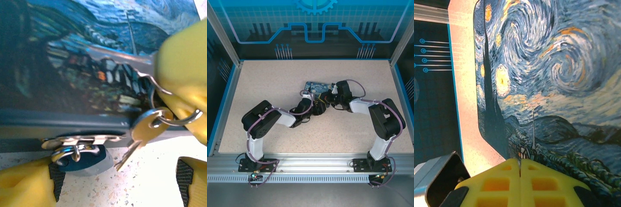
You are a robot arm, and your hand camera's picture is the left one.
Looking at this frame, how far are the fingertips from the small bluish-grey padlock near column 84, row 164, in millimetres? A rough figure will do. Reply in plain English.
22 millimeters away.

